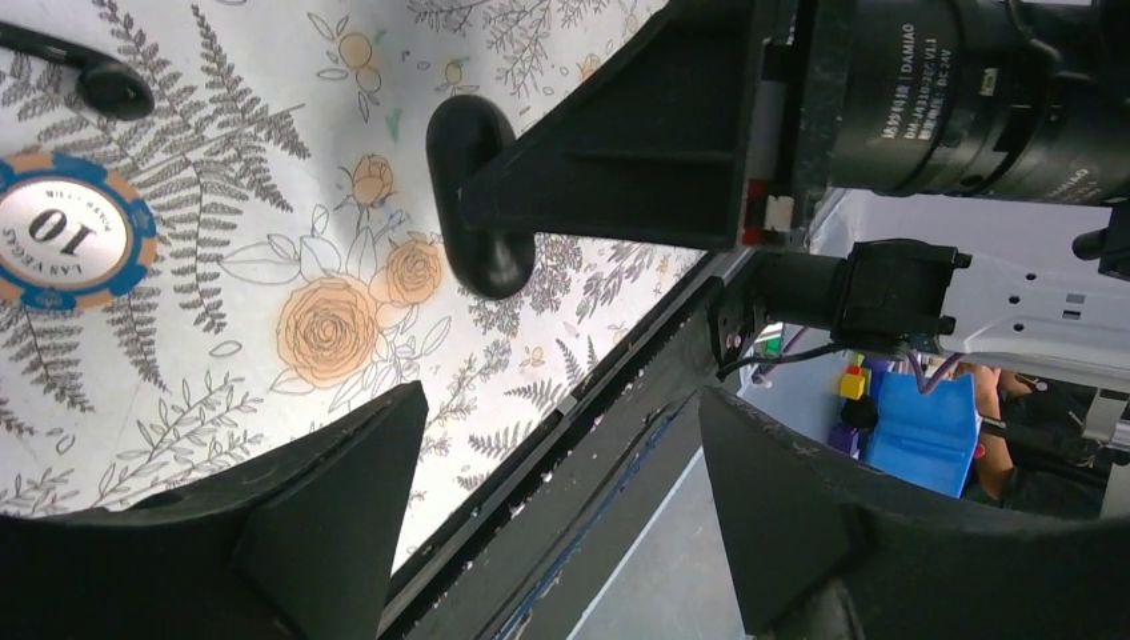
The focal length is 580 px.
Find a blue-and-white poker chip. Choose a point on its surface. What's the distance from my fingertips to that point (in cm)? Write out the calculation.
Where the fingertips would meet: at (559, 398), depth ~ 14.9 cm
Blue-and-white poker chip: at (76, 216), depth ~ 14.7 cm
Forward = object depth - fingertip depth = 14.7 - 14.9 = -0.2 cm
Right of the fingertips ~ -12.5 cm
Down from the fingertips ~ -4.7 cm
Total distance = sqrt(forward**2 + right**2 + down**2) = sqrt((-0.2)**2 + (-12.5)**2 + (-4.7)**2) = 13.4 cm
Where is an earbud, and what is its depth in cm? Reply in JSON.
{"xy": [115, 92], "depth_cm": 14.1}
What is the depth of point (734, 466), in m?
0.12
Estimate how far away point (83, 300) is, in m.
0.15
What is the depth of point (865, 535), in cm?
6.9
